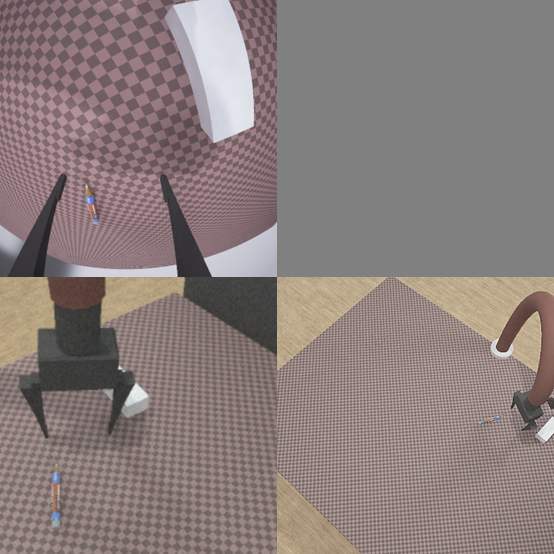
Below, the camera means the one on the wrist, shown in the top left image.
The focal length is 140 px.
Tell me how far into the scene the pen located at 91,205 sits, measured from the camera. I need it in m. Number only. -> 0.167
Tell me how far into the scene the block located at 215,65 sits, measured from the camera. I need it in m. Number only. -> 0.070
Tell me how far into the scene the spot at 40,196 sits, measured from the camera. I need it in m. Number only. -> 0.182
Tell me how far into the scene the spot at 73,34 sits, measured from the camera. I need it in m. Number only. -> 0.080
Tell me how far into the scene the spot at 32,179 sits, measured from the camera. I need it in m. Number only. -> 0.161
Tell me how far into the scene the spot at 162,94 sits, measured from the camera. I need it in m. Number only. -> 0.107
